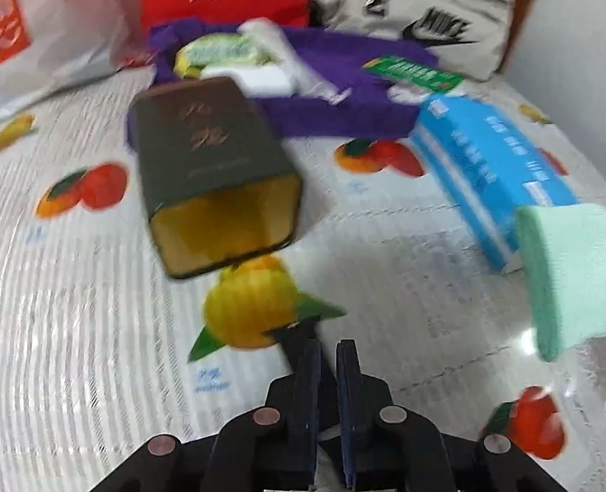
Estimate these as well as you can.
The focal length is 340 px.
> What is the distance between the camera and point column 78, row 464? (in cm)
About 11.2 cm from the camera.
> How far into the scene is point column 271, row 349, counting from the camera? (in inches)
Approximately 6.6 in.
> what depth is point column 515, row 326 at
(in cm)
About 19.0 cm.
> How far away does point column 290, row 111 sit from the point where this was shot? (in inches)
Depth: 10.1 in.
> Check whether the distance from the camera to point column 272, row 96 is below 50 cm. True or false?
True
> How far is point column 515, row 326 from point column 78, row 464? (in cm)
Just about 27.4 cm.
